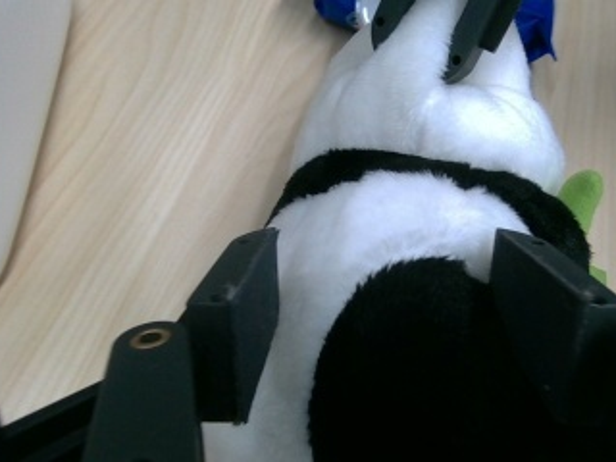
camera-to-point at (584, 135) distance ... 28.6 cm
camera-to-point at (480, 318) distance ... 9.3 cm
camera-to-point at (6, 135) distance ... 23.2 cm
